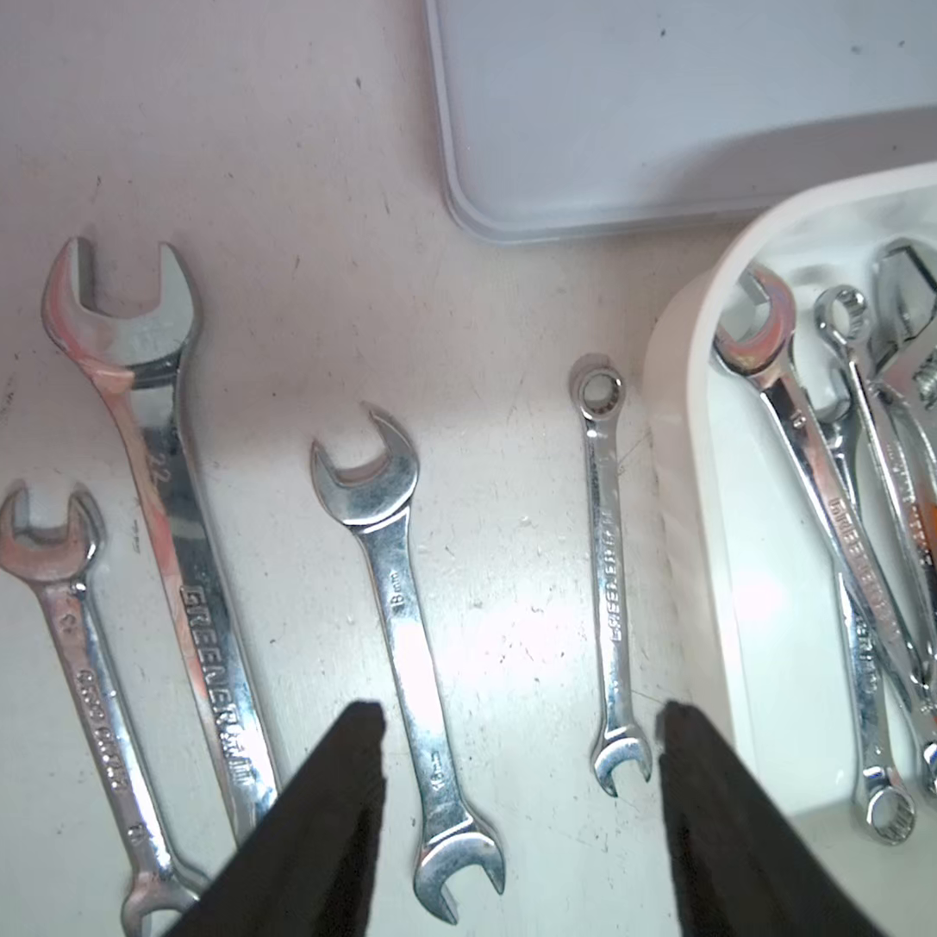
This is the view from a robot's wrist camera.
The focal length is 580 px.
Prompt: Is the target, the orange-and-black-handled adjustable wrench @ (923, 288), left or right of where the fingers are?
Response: For the orange-and-black-handled adjustable wrench @ (923, 288), it's right.

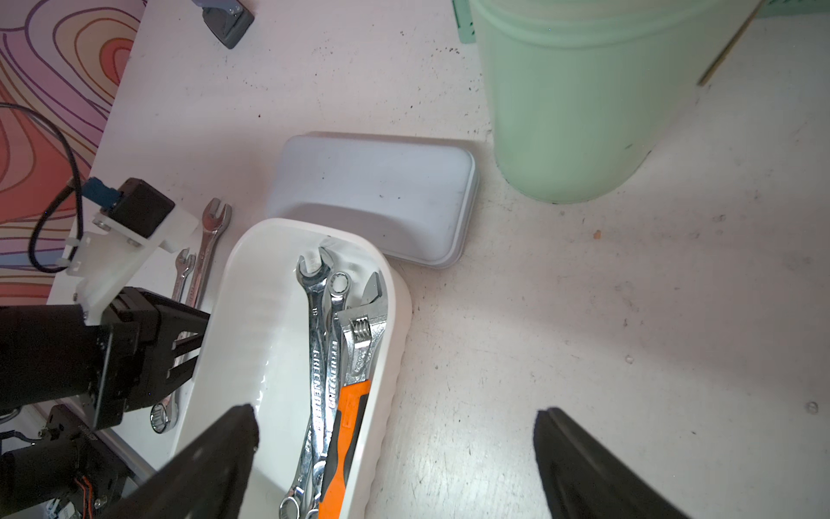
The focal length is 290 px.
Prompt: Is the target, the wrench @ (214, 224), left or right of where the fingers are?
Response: For the wrench @ (214, 224), it's left.

